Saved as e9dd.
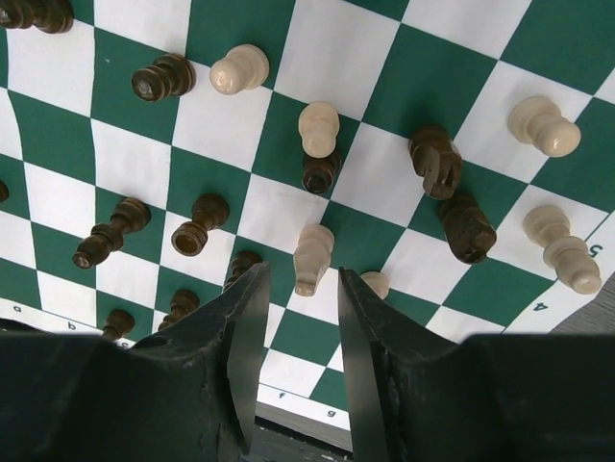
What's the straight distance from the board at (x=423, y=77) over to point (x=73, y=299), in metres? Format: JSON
{"estimate_m": 0.233}
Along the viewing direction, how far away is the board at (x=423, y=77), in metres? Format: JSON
{"estimate_m": 0.137}
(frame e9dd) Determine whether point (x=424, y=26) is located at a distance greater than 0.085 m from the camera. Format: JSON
{"estimate": true}
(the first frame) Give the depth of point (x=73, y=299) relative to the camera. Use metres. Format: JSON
{"estimate_m": 0.233}
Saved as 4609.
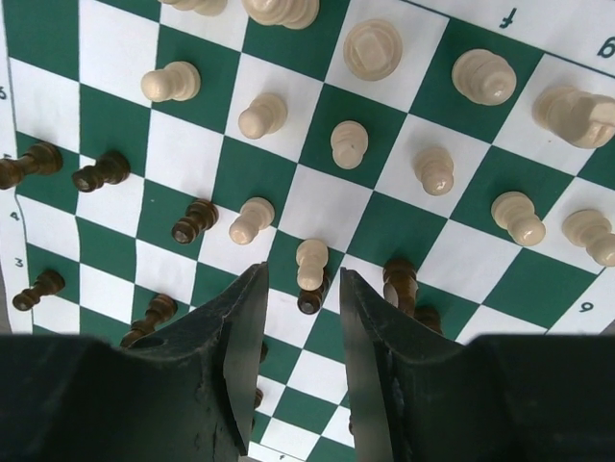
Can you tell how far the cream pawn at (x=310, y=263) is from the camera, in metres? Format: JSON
{"estimate_m": 0.176}
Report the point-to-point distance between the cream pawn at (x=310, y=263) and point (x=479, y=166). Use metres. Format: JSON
{"estimate_m": 0.085}
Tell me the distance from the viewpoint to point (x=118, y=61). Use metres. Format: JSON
{"estimate_m": 0.168}
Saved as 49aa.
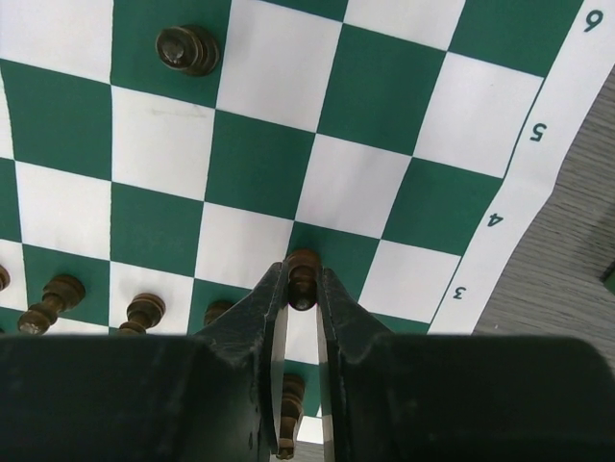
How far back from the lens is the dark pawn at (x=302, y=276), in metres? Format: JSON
{"estimate_m": 0.141}
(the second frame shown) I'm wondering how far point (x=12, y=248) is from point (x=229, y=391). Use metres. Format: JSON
{"estimate_m": 0.233}
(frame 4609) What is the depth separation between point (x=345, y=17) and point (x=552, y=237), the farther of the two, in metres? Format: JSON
{"estimate_m": 0.024}
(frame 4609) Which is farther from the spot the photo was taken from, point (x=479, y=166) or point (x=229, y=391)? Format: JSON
{"estimate": "point (x=479, y=166)"}
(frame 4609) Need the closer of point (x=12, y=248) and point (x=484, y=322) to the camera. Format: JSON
{"estimate": "point (x=484, y=322)"}
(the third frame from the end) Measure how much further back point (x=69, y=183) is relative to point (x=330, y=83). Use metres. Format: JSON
{"estimate_m": 0.043}
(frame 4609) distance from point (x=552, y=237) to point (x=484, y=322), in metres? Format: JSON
{"estimate_m": 0.055}
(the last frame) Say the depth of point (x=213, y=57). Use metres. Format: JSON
{"estimate_m": 0.122}
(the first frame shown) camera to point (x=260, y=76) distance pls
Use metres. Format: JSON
{"estimate_m": 0.138}
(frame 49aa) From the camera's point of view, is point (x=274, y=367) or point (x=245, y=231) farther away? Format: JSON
{"estimate": "point (x=245, y=231)"}
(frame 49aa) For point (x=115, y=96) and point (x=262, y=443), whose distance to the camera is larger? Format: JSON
{"estimate": "point (x=115, y=96)"}
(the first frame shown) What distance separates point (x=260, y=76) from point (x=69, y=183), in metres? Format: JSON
{"estimate_m": 0.117}
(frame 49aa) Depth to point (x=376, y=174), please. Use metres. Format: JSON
{"estimate_m": 0.145}
